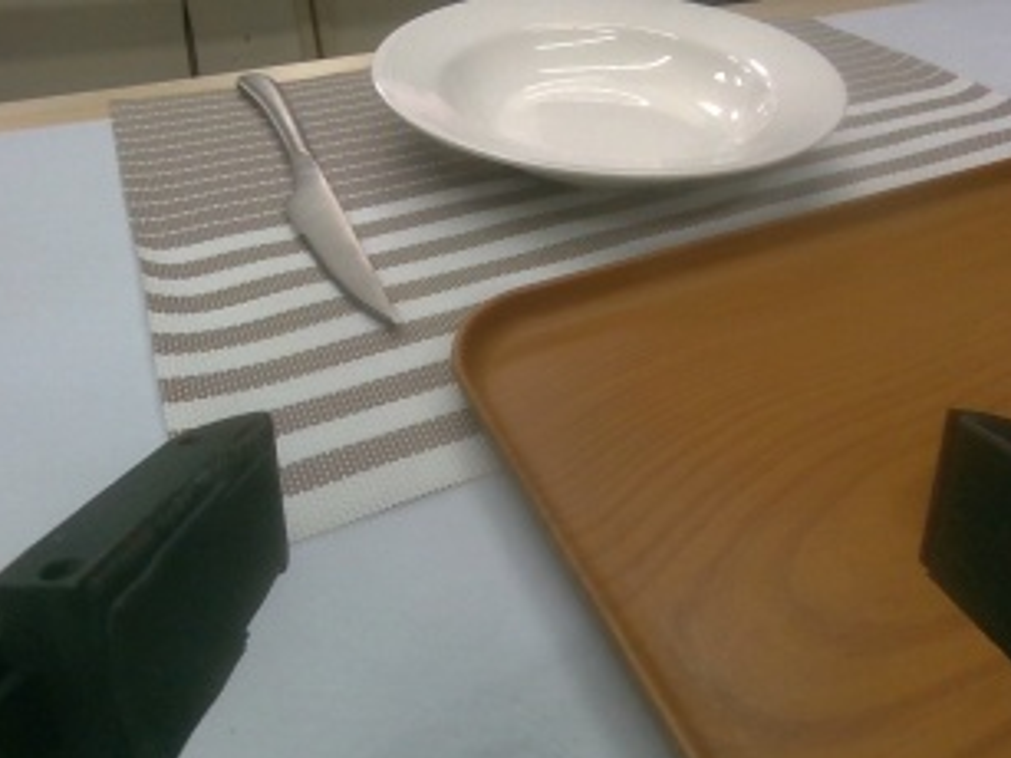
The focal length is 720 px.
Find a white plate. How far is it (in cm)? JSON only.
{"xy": [607, 90], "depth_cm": 36.8}
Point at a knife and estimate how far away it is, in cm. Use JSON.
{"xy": [317, 219], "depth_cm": 27.9}
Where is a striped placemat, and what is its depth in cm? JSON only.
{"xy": [472, 229], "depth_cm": 28.5}
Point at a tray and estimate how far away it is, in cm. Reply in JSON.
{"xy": [716, 387], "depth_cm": 22.1}
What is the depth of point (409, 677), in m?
0.160
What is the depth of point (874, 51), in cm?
44.6
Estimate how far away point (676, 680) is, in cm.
15.7
